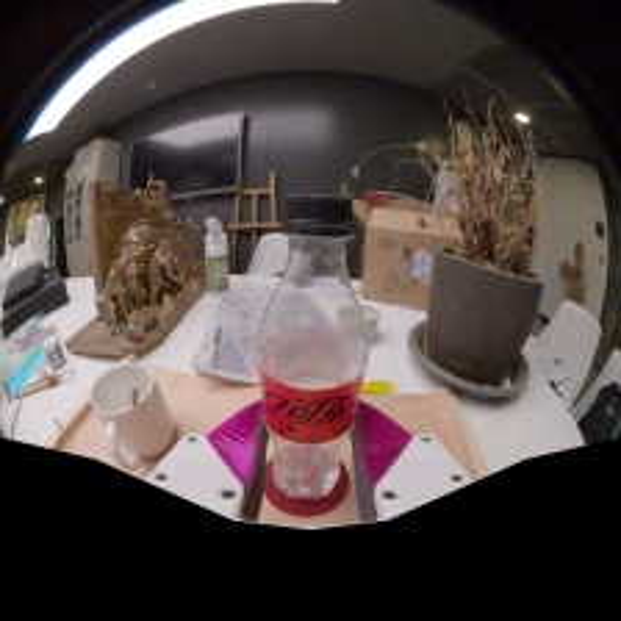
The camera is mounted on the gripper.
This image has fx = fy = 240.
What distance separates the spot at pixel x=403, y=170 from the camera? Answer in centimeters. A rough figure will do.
201cm.
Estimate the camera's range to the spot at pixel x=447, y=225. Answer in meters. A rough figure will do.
0.59m.
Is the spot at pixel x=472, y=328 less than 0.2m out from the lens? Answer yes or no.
No.
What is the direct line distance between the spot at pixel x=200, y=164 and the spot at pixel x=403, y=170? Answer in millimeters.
2018mm.
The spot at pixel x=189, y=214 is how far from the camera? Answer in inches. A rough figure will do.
85in.
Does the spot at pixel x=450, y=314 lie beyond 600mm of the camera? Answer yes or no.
No.
